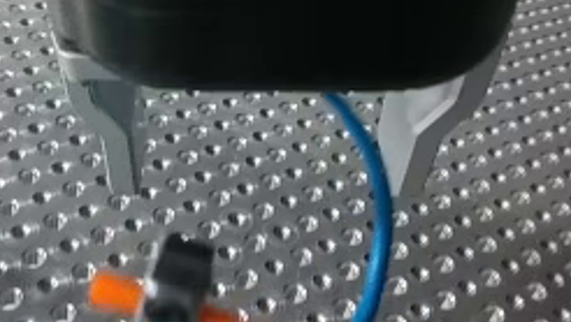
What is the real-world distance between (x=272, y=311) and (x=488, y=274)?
0.10 m

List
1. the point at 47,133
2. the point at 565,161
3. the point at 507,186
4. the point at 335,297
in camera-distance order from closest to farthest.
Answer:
the point at 335,297, the point at 47,133, the point at 507,186, the point at 565,161

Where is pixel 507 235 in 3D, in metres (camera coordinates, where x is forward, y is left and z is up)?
(0.345, -0.103, -0.034)

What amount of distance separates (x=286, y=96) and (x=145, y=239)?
5.18 inches

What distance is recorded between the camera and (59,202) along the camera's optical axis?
286 millimetres

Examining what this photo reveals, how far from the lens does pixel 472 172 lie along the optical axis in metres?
0.37

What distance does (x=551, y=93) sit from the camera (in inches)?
17.67

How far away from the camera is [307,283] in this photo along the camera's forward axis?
28.8 centimetres

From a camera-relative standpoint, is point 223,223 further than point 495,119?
No

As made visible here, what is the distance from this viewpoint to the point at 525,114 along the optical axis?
0.42 metres

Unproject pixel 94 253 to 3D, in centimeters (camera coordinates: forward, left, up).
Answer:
(27.2, 7.5, -3.6)

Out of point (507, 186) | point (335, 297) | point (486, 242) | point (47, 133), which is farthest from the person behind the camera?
point (507, 186)

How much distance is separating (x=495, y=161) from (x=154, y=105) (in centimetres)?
17.9

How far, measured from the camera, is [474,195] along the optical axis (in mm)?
357

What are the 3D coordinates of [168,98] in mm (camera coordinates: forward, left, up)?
(356, 60, 32)

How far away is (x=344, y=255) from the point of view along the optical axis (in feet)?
1.00

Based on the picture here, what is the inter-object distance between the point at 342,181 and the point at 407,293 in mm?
65

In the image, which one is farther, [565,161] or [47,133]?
[565,161]

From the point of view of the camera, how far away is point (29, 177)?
296 mm

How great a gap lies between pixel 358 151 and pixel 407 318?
9.9 cm

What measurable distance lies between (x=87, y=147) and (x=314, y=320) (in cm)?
12.7

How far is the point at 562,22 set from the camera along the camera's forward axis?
0.53 meters

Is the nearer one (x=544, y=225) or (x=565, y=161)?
(x=544, y=225)
